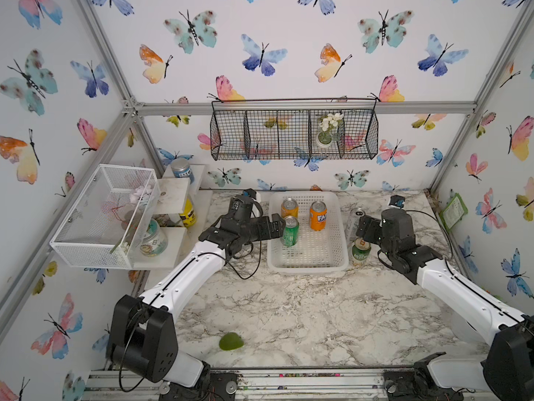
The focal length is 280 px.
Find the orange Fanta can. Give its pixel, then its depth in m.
(318, 209), 1.016 m
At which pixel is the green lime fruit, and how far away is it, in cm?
(233, 339), 82.1 cm
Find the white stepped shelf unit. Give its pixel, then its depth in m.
(194, 190), 1.021 m
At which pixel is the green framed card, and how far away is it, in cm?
(456, 208), 110.3 cm
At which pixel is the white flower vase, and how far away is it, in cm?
(330, 125), 90.9 cm
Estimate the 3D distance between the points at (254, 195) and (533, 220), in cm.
77.1
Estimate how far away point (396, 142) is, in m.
1.083
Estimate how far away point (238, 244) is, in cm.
63.1
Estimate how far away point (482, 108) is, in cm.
94.1
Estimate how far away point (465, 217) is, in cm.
106.6
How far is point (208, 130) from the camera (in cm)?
90.2
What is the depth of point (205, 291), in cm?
94.1
